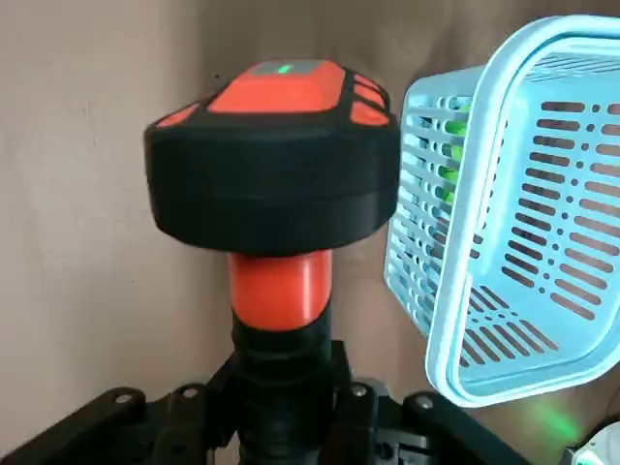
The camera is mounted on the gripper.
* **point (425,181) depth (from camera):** 14.2 inches
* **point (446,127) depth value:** 12.9 inches
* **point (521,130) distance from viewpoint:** 17.9 inches
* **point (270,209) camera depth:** 3.2 inches
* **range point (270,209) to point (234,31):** 12.8 inches
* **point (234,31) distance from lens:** 13.5 inches
